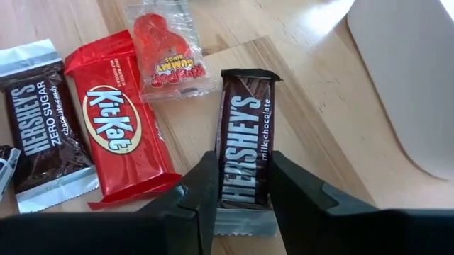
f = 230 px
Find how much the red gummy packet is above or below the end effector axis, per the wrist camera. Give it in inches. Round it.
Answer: up 2 in
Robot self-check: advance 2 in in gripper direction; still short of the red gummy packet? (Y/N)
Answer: N
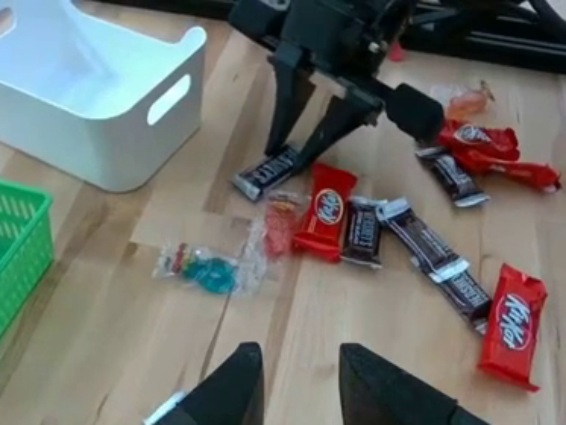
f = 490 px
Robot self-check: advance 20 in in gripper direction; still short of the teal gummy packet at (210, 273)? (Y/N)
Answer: N
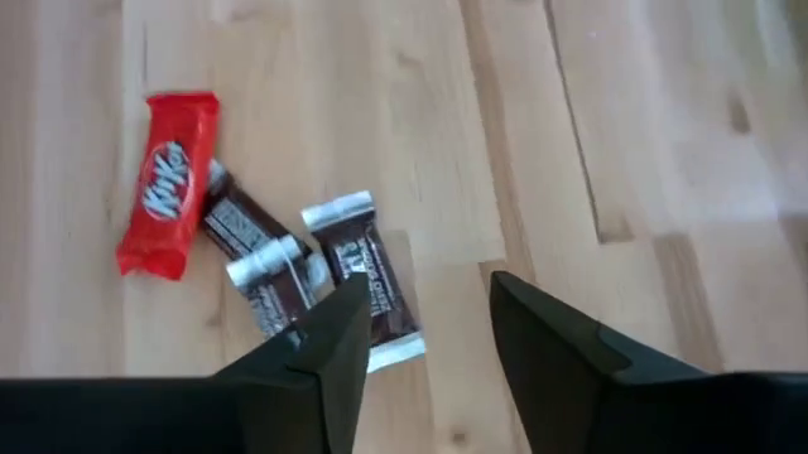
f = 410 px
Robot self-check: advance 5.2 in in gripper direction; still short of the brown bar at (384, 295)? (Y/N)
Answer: N
